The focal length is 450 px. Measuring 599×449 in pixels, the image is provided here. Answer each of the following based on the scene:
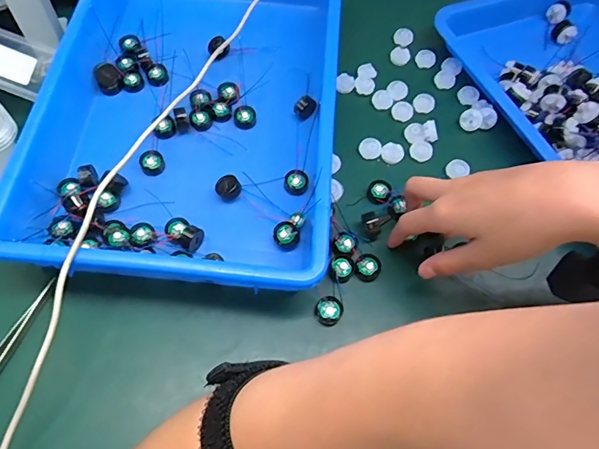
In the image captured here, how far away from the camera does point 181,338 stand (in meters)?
0.34

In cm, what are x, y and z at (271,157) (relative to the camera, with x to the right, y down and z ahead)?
(-2.6, -6.2, 41.4)

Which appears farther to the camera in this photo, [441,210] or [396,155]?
[396,155]

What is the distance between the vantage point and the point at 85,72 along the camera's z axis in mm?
418

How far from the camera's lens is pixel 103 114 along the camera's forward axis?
43.8cm

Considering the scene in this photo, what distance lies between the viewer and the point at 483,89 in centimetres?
46.5

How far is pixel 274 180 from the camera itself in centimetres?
40.4

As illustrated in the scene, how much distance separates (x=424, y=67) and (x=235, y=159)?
24.6 cm

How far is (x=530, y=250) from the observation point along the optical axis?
0.28m

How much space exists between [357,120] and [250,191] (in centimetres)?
13.7

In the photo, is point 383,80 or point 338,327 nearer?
point 338,327

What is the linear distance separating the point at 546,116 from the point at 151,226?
1.282 feet

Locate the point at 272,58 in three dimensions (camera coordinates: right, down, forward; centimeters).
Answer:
(-2.7, -16.7, 45.4)

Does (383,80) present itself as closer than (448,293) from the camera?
No

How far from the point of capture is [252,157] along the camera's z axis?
0.41 meters

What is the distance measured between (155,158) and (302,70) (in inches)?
6.85

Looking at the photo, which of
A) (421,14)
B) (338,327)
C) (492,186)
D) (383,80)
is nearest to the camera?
(492,186)

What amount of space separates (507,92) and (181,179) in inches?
13.04

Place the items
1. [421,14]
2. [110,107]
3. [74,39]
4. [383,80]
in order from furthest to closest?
[421,14] > [383,80] > [110,107] > [74,39]

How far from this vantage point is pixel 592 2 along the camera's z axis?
564mm

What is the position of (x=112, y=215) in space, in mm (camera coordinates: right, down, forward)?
(-159, -7, 377)

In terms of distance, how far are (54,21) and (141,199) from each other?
223mm

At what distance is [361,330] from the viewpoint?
361 mm
